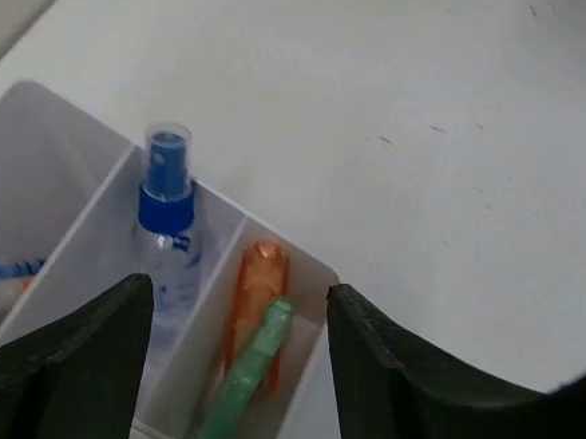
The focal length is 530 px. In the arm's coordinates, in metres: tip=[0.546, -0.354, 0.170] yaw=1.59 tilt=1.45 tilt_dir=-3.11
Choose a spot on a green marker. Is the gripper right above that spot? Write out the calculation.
Green marker: pixel (250, 367)
Going straight down, the gripper lands at: (264, 412)
Error right in the picture: about -0.004 m
Error up in the picture: about 0.011 m
Picture right, in the arm's axes = (cos(yaw), sin(yaw)) = (cos(1.59), sin(1.59)) = (-0.019, 1.000)
Picture up, in the arm's axes = (-sin(yaw), cos(yaw)) = (-1.000, -0.019)
Move = error right * picture right + error up * picture up = -0.004 * (-0.019, 1.000) + 0.011 * (-1.000, -0.019) = (-0.011, -0.004) m
Target = tip + move = (0.546, -0.354) + (-0.011, -0.004) = (0.535, -0.358) m
Distance to move = sqrt((-0.011)^2 + (-0.004)^2) = 0.012 m
Lined up (within 0.02 m)? 0.012 < 0.02, so yes
